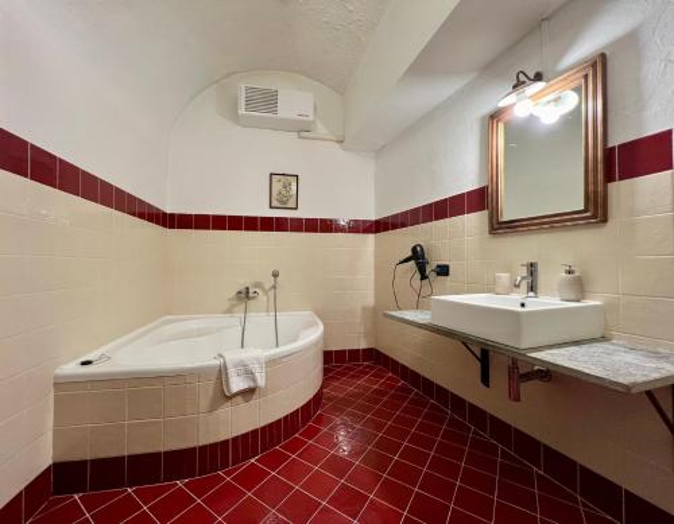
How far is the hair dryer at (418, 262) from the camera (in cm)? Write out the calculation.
Edges: (398, 261), (428, 278)
Physical size ≈ 24.6 cm
Apparent size = √((428 - 398)² + (278 - 261)²) = 34 px
Focal length ≈ 290 px
Distance from the camera = focal length × physical size / apparent size = 290 × 24.6 / 34 = 209.8 cm
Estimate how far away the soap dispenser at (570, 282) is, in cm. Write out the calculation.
Edges: (569, 264), (569, 301)
Physical size ≈ 15.2 cm
Apparent size = 301 - 264 = 37 px
Distance from the camera = focal length × physical size / apparent size = 290 × 15.2 / 37 = 119.1 cm
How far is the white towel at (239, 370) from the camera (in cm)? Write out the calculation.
Edges: (240, 349), (239, 393)
Physical size ≈ 21.5 cm
Apparent size = √((240 - 239)² + (393 - 349)²) = 44 px
Distance from the camera = focal length × physical size / apparent size = 290 × 21.5 / 44 = 141.7 cm
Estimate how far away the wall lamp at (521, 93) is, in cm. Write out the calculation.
Edges: (541, 71), (517, 115)
Physical size ≈ 22.5 cm
Apparent size = √((541 - 517)² + (115 - 71)²) = 50 px
Distance from the camera = focal length × physical size / apparent size = 290 × 22.5 / 50 = 130.5 cm
